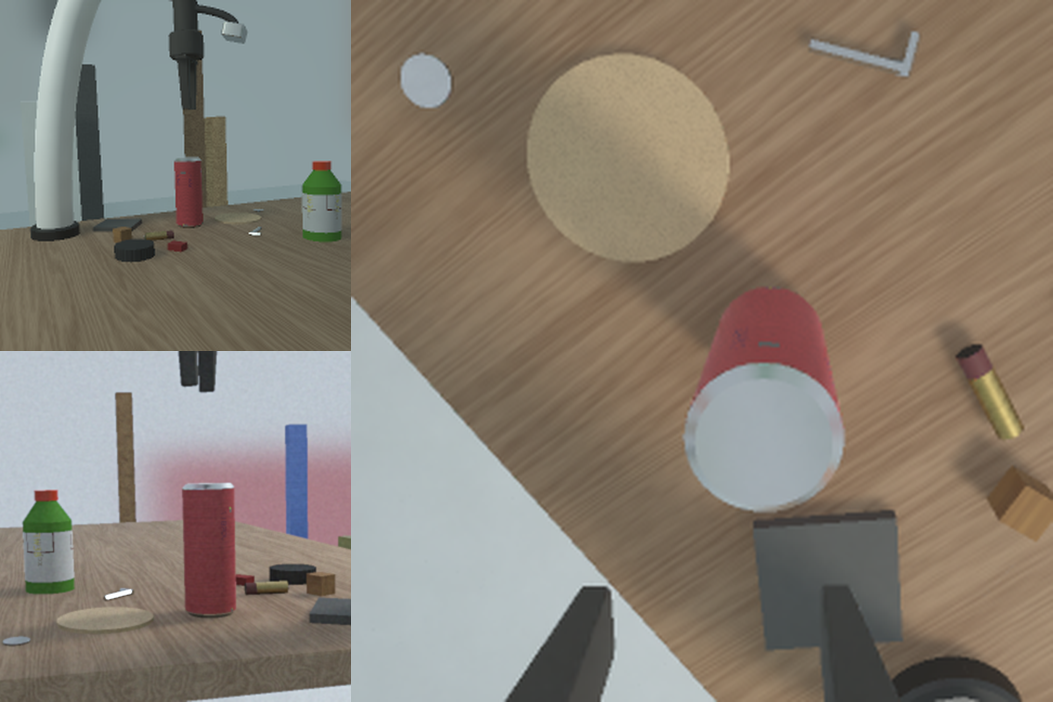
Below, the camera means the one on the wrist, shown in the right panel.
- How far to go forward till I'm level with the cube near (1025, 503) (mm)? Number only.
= 202
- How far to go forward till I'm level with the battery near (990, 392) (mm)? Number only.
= 211
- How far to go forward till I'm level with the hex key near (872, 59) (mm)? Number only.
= 221
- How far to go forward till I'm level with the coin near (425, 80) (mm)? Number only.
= 230
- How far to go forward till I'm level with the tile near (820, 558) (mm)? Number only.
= 218
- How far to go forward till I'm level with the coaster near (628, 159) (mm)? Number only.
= 226
